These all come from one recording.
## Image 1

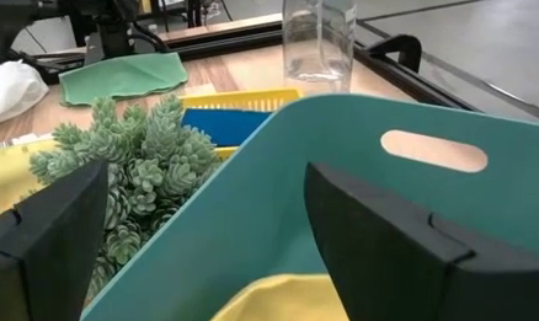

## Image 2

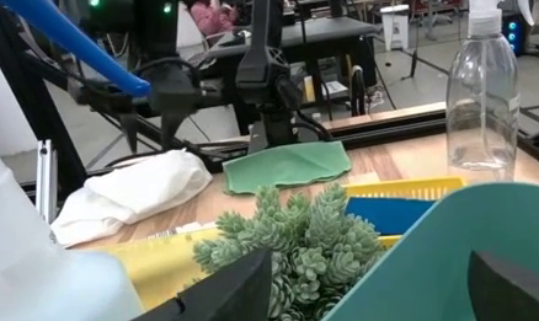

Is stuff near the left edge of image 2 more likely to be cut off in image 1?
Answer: Yes
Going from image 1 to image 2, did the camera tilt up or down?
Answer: Up
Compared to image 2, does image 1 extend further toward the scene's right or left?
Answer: Right
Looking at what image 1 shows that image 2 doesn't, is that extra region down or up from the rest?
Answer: Down
